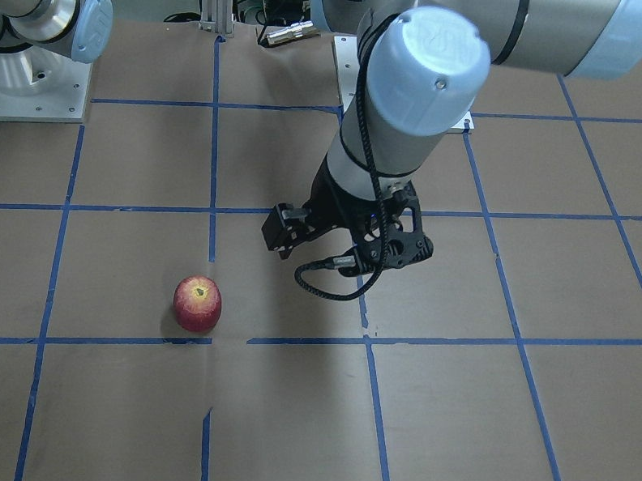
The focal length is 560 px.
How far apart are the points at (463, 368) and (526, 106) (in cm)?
60.0
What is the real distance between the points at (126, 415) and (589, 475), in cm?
65.0
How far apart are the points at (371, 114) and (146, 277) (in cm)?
57.9
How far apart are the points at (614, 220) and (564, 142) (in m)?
0.185
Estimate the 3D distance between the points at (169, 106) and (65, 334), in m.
0.487
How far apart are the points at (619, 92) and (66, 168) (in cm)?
110.8
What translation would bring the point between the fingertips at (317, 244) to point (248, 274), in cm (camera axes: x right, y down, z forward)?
-8.4, 4.3, 25.2
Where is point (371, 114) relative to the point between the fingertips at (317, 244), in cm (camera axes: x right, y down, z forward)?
1.1, -8.7, -25.4
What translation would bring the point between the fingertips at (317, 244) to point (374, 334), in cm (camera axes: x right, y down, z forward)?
11.1, 13.5, 21.2
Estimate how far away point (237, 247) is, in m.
0.941
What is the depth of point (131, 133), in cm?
104.3
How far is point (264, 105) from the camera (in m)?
1.099
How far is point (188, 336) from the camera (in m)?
0.855
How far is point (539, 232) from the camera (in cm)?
98.3
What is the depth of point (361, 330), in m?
0.871
